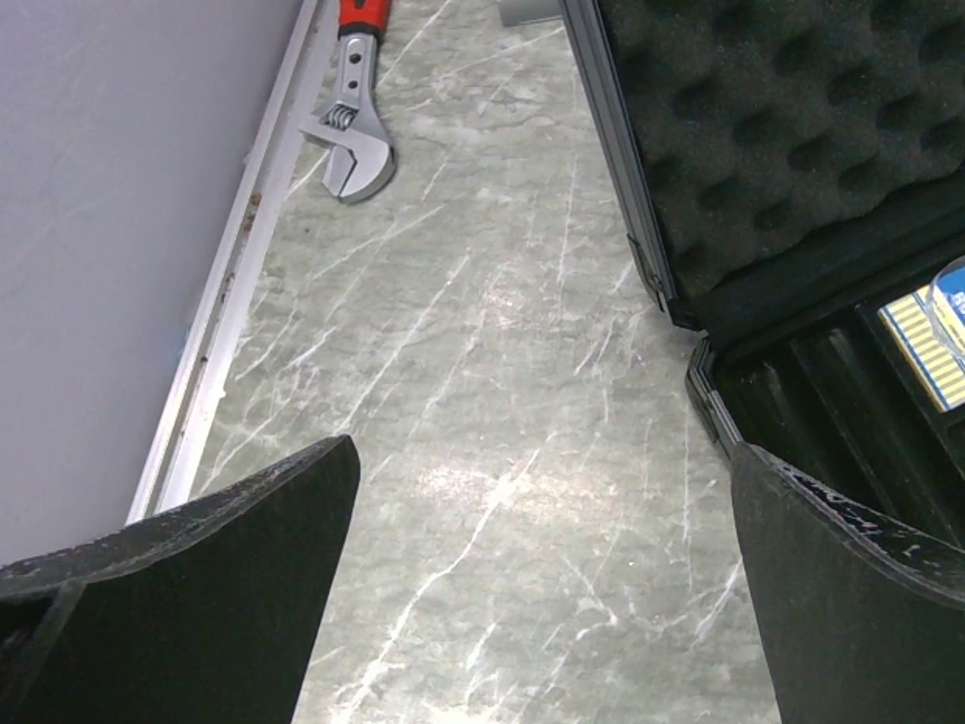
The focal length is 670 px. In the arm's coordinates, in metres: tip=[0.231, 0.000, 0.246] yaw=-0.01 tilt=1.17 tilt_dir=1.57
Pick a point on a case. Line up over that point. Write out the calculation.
Case: pixel (852, 140)
Where the gripper would land: (572, 524)
Gap right in the image ≈ 0.139 m
Gap up in the image ≈ 0.178 m
Image right, in the arm's axes = (cos(yaw), sin(yaw)) = (cos(-0.01), sin(-0.01)) = (1.000, -0.010)
Image up, in the arm's axes = (-sin(yaw), cos(yaw)) = (0.010, 1.000)
Move = gap right × image right + gap up × image up = 0.139 × (1.000, -0.010) + 0.178 × (0.010, 1.000) = (0.141, 0.177) m
Target = tip + move = (0.231, 0.000) + (0.141, 0.177) = (0.372, 0.177) m
Distance to move = √(0.141² + 0.177²) = 0.226 m
Lined up to begin with (within 0.02 m)? 0.226 ≥ 0.02, so no
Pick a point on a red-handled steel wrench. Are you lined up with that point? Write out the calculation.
Red-handled steel wrench: pixel (344, 128)
Where the gripper would land: (572, 524)
Gap right in the image ≈ -0.155 m
Gap up in the image ≈ 0.258 m
Image right, in the arm's axes = (cos(yaw), sin(yaw)) = (cos(-0.01), sin(-0.01)) = (1.000, -0.010)
Image up, in the arm's axes = (-sin(yaw), cos(yaw)) = (0.010, 1.000)
Move = gap right × image right + gap up × image up = -0.155 × (1.000, -0.010) + 0.258 × (0.010, 1.000) = (-0.152, 0.260) m
Target = tip + move = (0.231, 0.000) + (-0.152, 0.260) = (0.079, 0.260) m
Distance to move = √((-0.152)² + 0.260²) = 0.301 m
Lined up (within 0.02 m)? 0.301 ≥ 0.02, so no
